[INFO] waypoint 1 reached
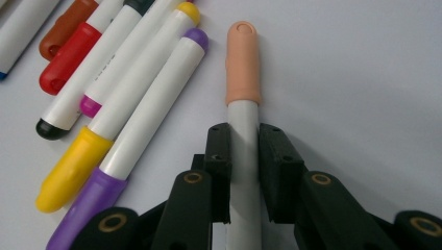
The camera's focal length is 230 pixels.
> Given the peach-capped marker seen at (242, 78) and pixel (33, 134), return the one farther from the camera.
Pixel (33, 134).
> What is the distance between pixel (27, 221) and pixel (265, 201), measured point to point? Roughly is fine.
Around 0.13 m.
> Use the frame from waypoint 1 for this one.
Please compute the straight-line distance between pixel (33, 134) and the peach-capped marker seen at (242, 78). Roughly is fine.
Around 0.14 m.
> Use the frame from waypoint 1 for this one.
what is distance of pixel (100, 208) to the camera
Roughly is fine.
Around 0.11 m.
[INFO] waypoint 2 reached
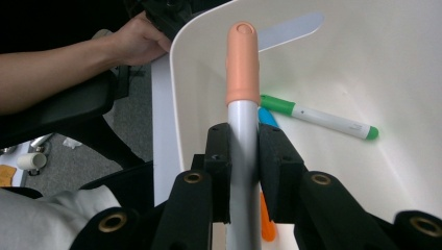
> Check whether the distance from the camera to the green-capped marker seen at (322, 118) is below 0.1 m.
No.
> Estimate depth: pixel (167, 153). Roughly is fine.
Around 0.30 m.
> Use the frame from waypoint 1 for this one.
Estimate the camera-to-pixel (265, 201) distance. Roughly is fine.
Around 0.08 m.
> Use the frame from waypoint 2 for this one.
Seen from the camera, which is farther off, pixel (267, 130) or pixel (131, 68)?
Pixel (131, 68).
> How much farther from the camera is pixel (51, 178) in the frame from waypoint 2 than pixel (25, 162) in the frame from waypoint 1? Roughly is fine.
1.04 m.
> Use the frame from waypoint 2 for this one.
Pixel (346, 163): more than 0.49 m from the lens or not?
No.
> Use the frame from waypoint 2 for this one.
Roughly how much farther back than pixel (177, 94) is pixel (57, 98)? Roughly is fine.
Around 0.19 m.
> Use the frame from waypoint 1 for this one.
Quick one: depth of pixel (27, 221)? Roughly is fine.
Around 0.13 m.
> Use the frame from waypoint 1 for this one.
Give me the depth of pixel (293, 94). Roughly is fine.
Around 0.12 m.
